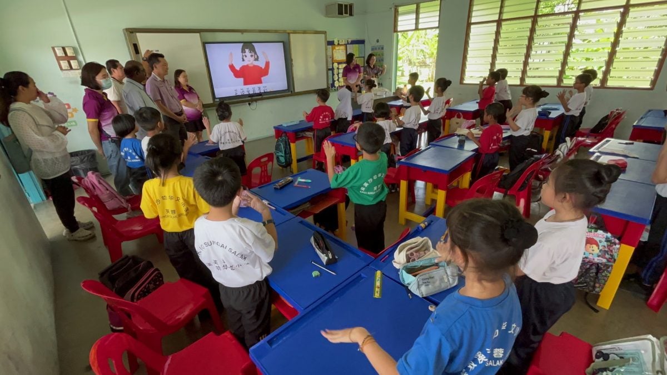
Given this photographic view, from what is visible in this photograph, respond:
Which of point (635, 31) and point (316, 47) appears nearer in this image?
point (635, 31)

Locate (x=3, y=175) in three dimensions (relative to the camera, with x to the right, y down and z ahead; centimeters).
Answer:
(-270, -10, 243)

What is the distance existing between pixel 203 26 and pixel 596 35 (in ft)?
22.9

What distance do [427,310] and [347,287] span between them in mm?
343

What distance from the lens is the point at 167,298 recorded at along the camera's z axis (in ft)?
5.40

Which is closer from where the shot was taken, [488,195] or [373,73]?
[488,195]

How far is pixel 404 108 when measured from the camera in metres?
5.56

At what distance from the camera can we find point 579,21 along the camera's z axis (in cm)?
536

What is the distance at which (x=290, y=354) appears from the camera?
1.02 m

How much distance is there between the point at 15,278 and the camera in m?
1.68

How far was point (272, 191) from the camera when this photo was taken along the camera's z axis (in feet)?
7.50

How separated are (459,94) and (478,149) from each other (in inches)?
178

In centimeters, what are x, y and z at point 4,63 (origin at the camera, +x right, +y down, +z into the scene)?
(-417, -157, 377)

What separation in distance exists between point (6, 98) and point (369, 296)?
3.28 meters

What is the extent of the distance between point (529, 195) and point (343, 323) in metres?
2.69

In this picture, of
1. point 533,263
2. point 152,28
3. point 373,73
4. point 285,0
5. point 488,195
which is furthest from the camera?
point 373,73

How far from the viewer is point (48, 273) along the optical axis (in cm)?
240

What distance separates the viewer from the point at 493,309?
0.75 meters

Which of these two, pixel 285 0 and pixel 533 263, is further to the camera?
pixel 285 0

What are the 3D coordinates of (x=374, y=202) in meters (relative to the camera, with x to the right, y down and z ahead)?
(0.29, 0.11, 2.11)

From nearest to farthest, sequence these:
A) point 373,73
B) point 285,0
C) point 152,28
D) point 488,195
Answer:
point 488,195
point 152,28
point 285,0
point 373,73

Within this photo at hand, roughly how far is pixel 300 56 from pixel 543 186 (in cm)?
640

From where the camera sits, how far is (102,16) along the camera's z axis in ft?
14.1
